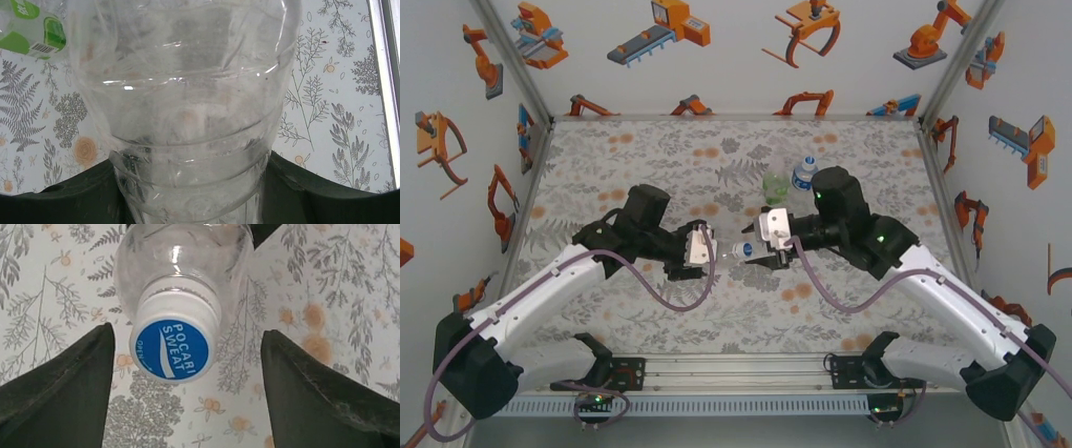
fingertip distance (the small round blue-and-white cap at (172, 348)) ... 0.9 centimetres
